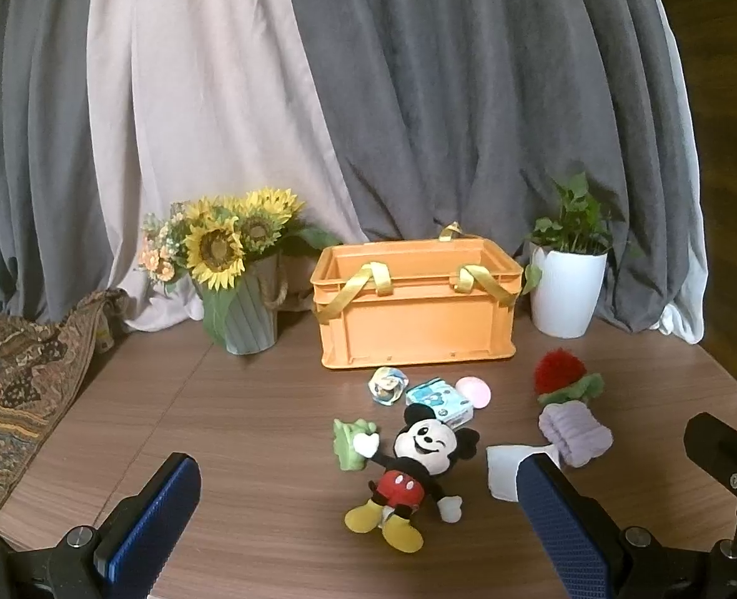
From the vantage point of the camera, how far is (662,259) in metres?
0.523

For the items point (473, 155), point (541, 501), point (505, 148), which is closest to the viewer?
point (541, 501)

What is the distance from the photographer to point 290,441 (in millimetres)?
426

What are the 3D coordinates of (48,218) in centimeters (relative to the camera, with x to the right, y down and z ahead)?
(-70.5, -20.8, 62.2)

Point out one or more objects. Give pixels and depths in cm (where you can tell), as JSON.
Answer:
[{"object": "small patterned ball", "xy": [385, 386], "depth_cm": 44.6}, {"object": "blue-and-white pouch", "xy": [440, 410]}, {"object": "orange crate", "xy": [416, 303], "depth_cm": 52.1}, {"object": "round wooden table", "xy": [251, 522], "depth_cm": 31.6}, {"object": "Mickey Mouse plush", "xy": [413, 466], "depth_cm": 33.1}, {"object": "green soft toy", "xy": [349, 442], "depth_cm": 35.4}]

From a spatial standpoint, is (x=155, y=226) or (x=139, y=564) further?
(x=155, y=226)

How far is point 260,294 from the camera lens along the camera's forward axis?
590 millimetres

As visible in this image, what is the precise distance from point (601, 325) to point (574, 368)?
10.57 inches

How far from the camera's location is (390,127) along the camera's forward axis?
61.1 centimetres

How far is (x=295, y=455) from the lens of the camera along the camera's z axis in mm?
405

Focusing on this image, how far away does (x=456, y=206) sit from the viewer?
2.303 feet

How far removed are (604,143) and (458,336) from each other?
436 mm

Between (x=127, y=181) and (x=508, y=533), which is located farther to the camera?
(x=127, y=181)

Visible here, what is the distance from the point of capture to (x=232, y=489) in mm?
356

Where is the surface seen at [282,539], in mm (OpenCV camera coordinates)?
(-80, 220, 298)

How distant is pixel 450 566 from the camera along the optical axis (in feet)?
0.856

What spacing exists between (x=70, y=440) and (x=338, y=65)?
758 millimetres

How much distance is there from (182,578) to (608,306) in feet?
2.645
